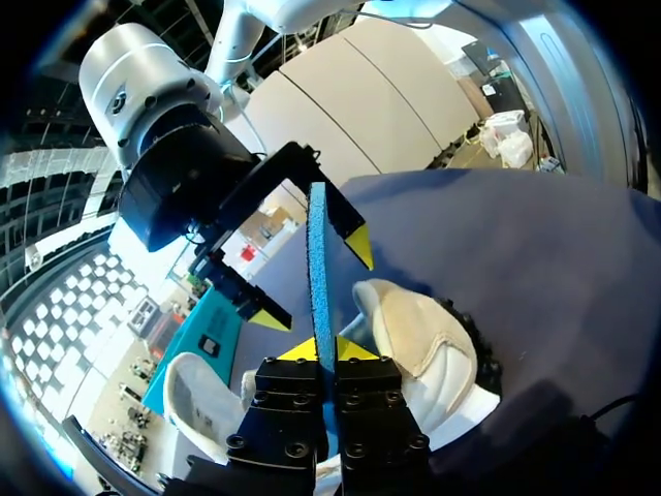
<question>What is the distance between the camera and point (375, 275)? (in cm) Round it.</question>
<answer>31 cm</answer>
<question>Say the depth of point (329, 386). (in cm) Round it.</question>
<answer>8 cm</answer>
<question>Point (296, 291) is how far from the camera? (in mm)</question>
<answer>477 mm</answer>
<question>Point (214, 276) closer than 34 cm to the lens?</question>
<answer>yes</answer>
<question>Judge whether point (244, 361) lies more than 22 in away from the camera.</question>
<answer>no</answer>
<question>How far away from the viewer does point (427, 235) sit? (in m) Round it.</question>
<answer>0.29 m</answer>
